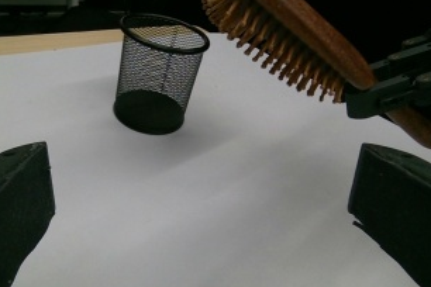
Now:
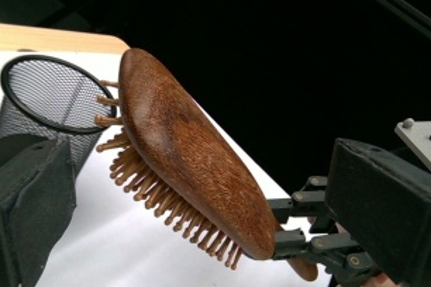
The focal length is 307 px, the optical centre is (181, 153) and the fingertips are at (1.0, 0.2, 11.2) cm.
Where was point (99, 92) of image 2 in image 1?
[193, 33]
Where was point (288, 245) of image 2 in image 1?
[390, 90]
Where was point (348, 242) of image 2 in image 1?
out of view
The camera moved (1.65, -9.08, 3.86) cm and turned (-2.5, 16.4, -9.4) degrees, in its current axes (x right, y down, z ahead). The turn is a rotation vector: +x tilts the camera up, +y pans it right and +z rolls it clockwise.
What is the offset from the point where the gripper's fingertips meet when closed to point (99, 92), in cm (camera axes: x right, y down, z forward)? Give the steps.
Same point in image 1: (193, 33)
Lens distortion: small
With the camera's turn undone = (193, 33) rotated by (2.5, -16.4, 9.4) degrees = (125, 11)
Disparity in y = 11 - 92 = -81 px
Pixels from centre = 11 - 153 = -142 px
Depth = (focal length * move down - pixels from centre * move ahead) / disparity = (307 * (-9.08) - (-142) * 3.86) / (-81) = (-2787.56 - (-548.12)) / (-81) = -2239.44 / (-81) = 27.6 cm
Right of the camera = (x - centre x) * depth / focal length = (99 - 181) * 27.6 / 307 = -7.4 cm
Down from the camera = (y - centre y) * depth / focal length = (92 - 153) * 27.6 / 307 = -5.5 cm
From the fingertips = (right, down, depth) - fingertips = (-7.4, -5.5, 27.6) - (1.0, 0.2, 11.2) = (-8.4, -5.7, 16.4) cm
Between the fingers? no
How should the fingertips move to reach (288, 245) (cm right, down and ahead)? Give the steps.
Same point in image 1: (390, 90)
Lens distortion: small
With the camera's turn undone = (390, 90) rotated by (2.5, -16.4, 9.4) degrees = (288, 109)
Disparity in y = 109 - 245 = -136 px
Pixels from centre = 109 - 153 = -44 px
Depth = (focal length * move down - pixels from centre * move ahead) / disparity = (307 * (-9.08) - (-44) * 3.86) / (-136) = (-2787.56 - (-169.84)) / (-136) = -2617.72 / (-136) = 19.2 cm
Right of the camera = (x - centre x) * depth / focal length = (288 - 181) * 19.2 / 307 = 6.7 cm
Down from the camera = (y - centre y) * depth / focal length = (245 - 153) * 19.2 / 307 = 5.8 cm
From the fingertips = (right, down, depth) - fingertips = (6.7, 5.8, 19.2) - (1.0, 0.2, 11.2) = (5.7, 5.6, 8.0) cm
Between the fingers? no
